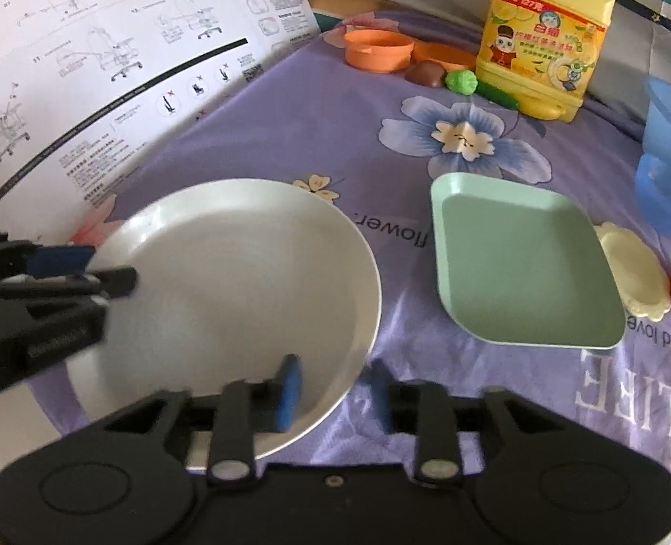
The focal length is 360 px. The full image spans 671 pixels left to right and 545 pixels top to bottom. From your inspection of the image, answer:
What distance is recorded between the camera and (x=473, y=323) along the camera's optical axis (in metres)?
0.19

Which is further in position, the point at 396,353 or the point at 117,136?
the point at 117,136

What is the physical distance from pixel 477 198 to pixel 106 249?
273 mm

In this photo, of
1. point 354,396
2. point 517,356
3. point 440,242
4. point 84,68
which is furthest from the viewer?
point 84,68

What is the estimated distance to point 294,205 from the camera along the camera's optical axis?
8.96 inches

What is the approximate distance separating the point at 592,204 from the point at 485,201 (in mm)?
125

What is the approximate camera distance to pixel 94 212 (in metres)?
0.27

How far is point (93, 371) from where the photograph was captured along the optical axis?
146 mm

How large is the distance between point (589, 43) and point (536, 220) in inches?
10.48

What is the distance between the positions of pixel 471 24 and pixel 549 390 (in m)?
0.50

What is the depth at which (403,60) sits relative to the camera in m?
0.39

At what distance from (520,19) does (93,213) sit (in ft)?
1.63

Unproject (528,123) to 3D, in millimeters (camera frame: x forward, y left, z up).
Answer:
(346, -227, 176)

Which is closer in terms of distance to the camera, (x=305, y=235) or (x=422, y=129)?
(x=305, y=235)

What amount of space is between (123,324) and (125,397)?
0.148 feet

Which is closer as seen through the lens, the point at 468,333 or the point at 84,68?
the point at 468,333

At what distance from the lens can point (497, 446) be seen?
63 mm

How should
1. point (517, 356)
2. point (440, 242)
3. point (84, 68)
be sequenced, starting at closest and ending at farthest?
point (517, 356) < point (440, 242) < point (84, 68)

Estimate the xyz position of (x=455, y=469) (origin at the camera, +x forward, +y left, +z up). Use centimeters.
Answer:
(5.5, -2.2, -3.6)

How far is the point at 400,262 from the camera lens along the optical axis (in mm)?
221

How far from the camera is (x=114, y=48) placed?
11.28 inches

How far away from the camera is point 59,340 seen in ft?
0.33

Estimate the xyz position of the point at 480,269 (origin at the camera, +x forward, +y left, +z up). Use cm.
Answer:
(21.7, -9.3, 0.2)
